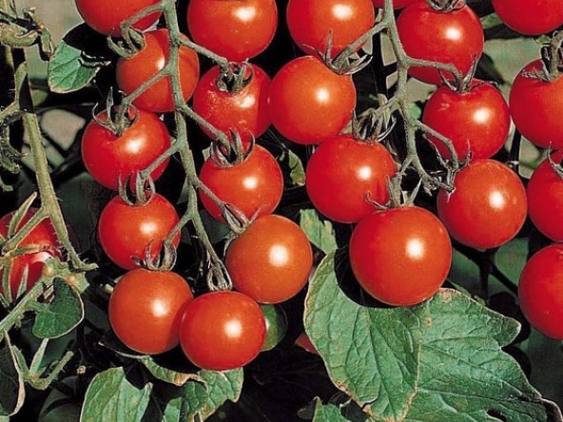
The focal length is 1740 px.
1. What's the minimum gripper opening that fits around the ripe tomato @ x=400, y=255 (meters)? Digits only.
0.031
2. distance camera the ripe tomato @ x=400, y=255
(in meters) Digits only.
0.530
